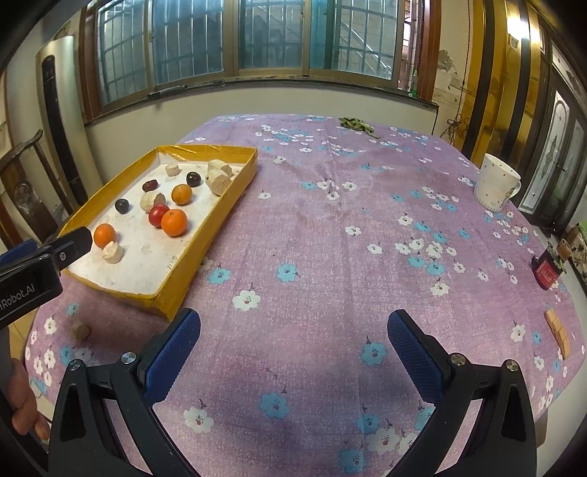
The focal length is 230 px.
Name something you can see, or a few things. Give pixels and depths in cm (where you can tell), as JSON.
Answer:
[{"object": "tan block", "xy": [557, 332]}, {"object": "tray", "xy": [219, 217], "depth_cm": 25.4}, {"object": "white mug", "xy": [495, 187]}]

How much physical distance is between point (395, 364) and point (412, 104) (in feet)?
5.114

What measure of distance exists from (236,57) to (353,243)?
1.514 m

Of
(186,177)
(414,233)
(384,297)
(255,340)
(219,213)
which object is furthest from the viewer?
(186,177)

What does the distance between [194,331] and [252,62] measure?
1.624m

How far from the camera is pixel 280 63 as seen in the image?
1.122 m

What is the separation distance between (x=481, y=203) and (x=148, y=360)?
0.560 metres

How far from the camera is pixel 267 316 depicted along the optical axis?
0.189m

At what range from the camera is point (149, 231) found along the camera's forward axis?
0.257m

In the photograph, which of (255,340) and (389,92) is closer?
(255,340)

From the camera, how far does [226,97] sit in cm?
114.8

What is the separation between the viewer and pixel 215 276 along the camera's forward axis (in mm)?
219

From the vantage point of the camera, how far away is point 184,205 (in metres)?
0.302

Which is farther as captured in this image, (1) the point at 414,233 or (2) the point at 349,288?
(1) the point at 414,233

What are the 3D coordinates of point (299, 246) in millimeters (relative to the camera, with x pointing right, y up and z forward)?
(8, -2, 252)

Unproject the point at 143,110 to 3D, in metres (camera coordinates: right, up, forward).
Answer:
(-1.059, 0.957, 1.135)

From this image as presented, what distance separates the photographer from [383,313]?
0.629 feet

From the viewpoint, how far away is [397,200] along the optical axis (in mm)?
330
